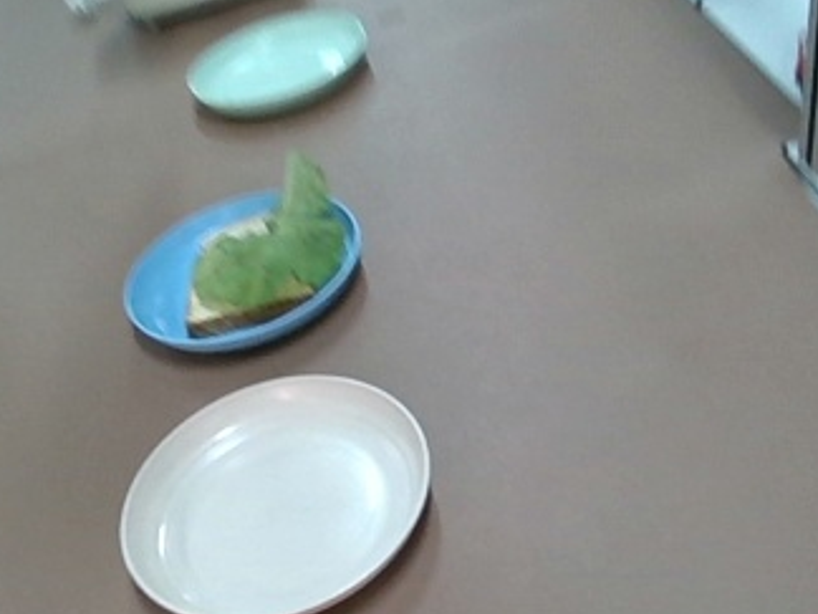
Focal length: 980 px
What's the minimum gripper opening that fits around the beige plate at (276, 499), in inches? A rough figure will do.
About 8 inches across.

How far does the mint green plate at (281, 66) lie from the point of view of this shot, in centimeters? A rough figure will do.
107 centimeters or so.

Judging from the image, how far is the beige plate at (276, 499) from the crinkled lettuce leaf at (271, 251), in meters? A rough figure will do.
Looks like 0.24 meters.

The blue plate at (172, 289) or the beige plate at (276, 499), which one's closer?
The beige plate is nearer.

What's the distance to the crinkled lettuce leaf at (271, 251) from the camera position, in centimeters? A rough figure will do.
That's 77 centimeters.

